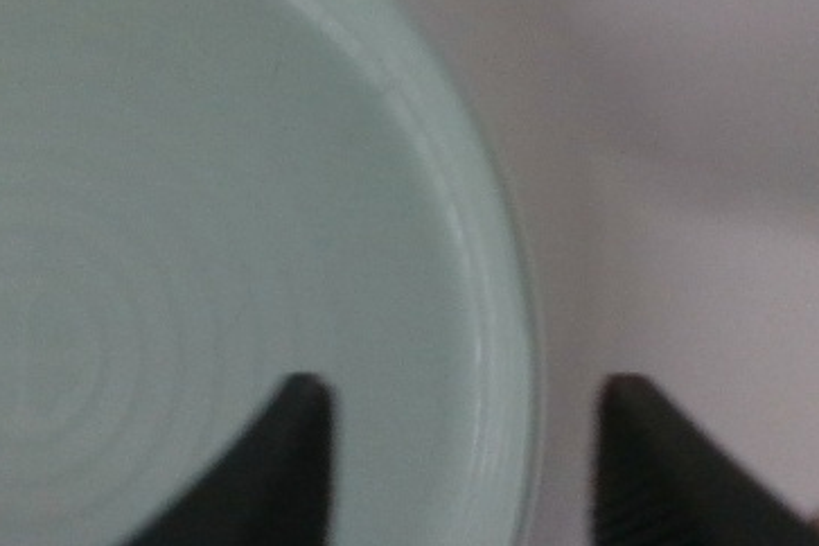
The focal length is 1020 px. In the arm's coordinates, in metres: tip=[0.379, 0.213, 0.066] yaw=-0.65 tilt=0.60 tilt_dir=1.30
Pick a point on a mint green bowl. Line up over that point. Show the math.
Mint green bowl: at (95, 188)
Going straight down, the gripper lands at: (511, 439)
Offset right in the picture ≈ -0.071 m
Offset up in the picture ≈ 0.042 m
Picture right, in the arm's axes = (cos(yaw), sin(yaw)) = (cos(-0.65), sin(-0.65)) = (0.796, -0.605)
Picture up, in the arm's axes = (-sin(yaw), cos(yaw)) = (0.605, 0.796)
Move = offset right × picture right + offset up × picture up = -0.071 × (0.796, -0.605) + 0.042 × (0.605, 0.796) = (-0.031, 0.076) m
Target = tip + move = (0.379, 0.213) + (-0.031, 0.076) = (0.348, 0.289) m
Distance to move = √((-0.031)² + 0.076²) = 0.082 m
Lined up before moving (within 0.02 m)? 0.082 ≥ 0.02, so no
